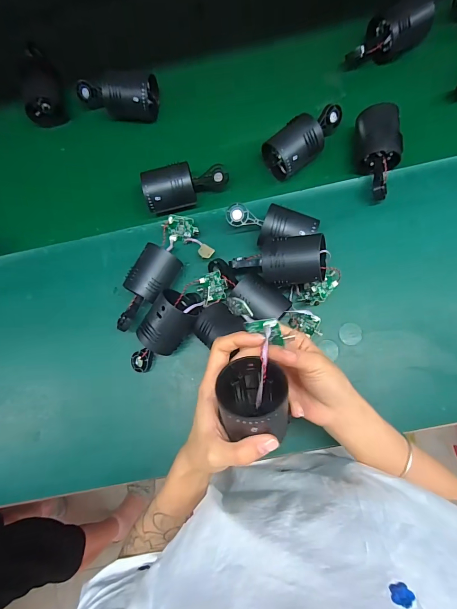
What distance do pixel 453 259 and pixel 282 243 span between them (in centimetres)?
24.8

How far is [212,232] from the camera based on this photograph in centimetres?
46.4

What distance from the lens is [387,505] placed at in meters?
0.25

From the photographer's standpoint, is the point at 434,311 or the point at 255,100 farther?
the point at 255,100

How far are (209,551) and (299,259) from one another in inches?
11.27

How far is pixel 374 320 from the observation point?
437mm

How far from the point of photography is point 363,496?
0.26 meters

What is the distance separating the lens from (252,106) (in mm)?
1011

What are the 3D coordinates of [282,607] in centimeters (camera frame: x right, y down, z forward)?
(3.3, 18.8, 18.6)

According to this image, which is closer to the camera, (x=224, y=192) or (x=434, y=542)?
(x=434, y=542)

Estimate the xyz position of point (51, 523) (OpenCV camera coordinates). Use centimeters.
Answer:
(-39.2, 48.9, 68.5)

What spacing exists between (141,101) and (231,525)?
0.54m

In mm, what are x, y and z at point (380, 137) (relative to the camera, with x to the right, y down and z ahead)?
(195, -210, 447)

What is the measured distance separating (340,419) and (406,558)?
0.12 m

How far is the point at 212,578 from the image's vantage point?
214 millimetres

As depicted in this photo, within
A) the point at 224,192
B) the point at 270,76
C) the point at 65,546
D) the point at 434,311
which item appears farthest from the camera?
the point at 270,76

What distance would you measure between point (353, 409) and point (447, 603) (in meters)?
0.15

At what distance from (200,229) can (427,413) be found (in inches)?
14.96

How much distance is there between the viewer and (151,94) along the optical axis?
1.714 feet

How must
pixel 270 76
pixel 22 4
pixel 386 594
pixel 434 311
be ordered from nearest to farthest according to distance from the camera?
pixel 386 594
pixel 434 311
pixel 22 4
pixel 270 76

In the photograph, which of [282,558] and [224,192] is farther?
[224,192]

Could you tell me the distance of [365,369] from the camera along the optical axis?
1.394ft

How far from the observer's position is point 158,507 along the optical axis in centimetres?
31.9
